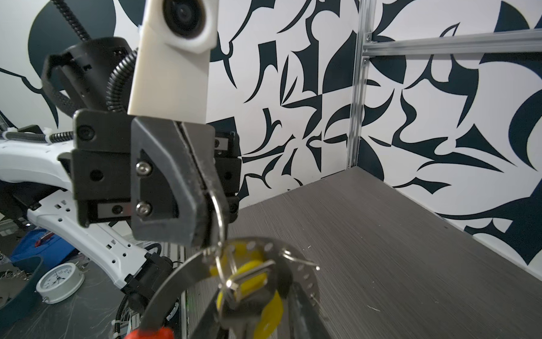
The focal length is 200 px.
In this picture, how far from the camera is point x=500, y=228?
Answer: ~51.2 cm
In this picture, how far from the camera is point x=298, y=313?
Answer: ~7.0 cm
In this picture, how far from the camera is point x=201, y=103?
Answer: ~14.1 cm
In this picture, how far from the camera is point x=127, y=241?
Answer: ~38.5 cm
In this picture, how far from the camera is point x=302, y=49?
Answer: ~65.7 cm
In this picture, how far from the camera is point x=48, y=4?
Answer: ~41.0 cm
